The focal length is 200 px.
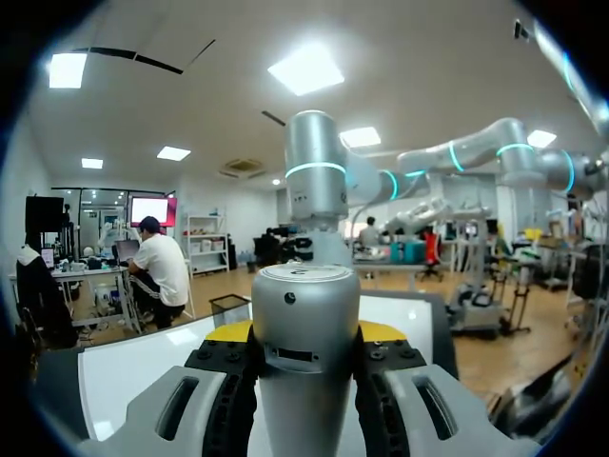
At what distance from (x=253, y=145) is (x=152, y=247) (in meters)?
2.73

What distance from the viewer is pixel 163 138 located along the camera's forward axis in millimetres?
2434

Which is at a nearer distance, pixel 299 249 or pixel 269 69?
pixel 299 249

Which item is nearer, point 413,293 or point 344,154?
point 344,154

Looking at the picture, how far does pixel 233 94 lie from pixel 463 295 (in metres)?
3.55

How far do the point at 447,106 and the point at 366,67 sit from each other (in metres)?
1.31

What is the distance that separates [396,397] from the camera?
0.138ft

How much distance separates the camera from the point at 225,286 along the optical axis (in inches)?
142.04

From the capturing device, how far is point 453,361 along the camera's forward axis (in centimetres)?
27.2

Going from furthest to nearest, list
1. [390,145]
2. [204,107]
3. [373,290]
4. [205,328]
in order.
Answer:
[390,145]
[204,107]
[373,290]
[205,328]

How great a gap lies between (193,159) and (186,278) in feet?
10.37

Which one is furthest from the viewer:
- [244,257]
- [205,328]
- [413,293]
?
[244,257]

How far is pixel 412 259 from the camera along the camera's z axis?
1484 mm

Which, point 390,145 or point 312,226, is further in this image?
point 390,145

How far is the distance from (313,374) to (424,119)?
331.5cm

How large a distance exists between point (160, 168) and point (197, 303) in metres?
3.32

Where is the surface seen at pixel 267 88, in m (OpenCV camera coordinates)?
(-0.476, -1.685, 1.817)

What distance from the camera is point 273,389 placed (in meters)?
0.07

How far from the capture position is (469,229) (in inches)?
134.11

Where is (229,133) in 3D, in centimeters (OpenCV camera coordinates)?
(-128.9, -164.8, 278.3)

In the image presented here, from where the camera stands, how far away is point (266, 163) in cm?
432.8

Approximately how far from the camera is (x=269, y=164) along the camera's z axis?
4.38m

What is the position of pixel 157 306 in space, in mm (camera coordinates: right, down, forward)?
(-1259, 583, 1245)
